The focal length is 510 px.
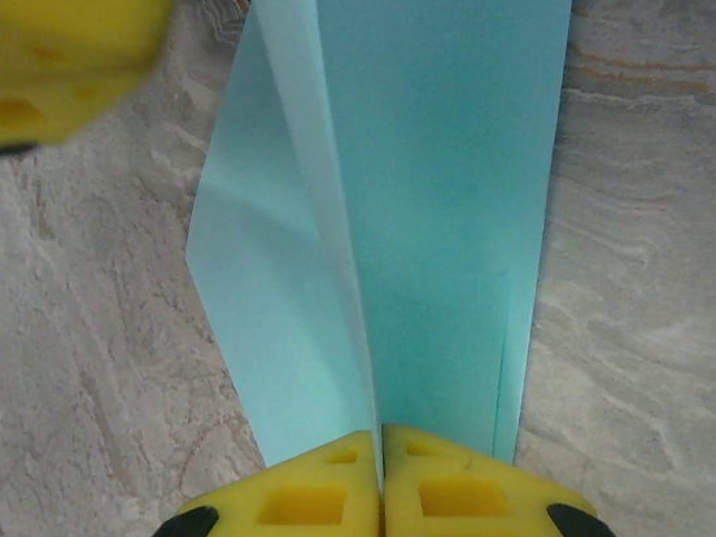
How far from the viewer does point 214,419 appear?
12.7 centimetres

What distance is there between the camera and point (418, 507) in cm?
6.4

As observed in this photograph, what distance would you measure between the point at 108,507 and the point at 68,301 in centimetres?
7.1

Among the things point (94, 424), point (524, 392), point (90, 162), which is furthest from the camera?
point (90, 162)

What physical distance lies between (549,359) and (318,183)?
0.07 metres

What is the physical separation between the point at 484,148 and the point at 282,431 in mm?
75

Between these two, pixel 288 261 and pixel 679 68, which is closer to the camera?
pixel 679 68

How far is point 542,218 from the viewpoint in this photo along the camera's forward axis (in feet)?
0.30

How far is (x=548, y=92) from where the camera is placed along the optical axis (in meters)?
0.10

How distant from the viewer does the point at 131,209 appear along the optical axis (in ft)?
0.55

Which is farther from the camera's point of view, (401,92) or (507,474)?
(401,92)

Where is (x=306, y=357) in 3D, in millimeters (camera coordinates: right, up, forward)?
(-11, -20, 114)

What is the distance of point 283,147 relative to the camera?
0.13 metres

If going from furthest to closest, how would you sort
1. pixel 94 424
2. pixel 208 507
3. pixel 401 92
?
pixel 94 424, pixel 401 92, pixel 208 507

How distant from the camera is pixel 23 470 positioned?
17.0 centimetres

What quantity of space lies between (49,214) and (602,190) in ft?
0.64

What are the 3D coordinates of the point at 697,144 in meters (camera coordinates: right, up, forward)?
(0.056, 0.020, 0.080)

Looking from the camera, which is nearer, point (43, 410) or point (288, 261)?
point (288, 261)

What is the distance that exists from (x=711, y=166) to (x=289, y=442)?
0.318 feet

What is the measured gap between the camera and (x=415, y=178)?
0.340ft

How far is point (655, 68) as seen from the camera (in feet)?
0.28

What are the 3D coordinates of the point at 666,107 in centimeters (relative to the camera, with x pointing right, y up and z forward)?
(5.3, 2.8, 8.4)

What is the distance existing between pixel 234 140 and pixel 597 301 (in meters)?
0.10
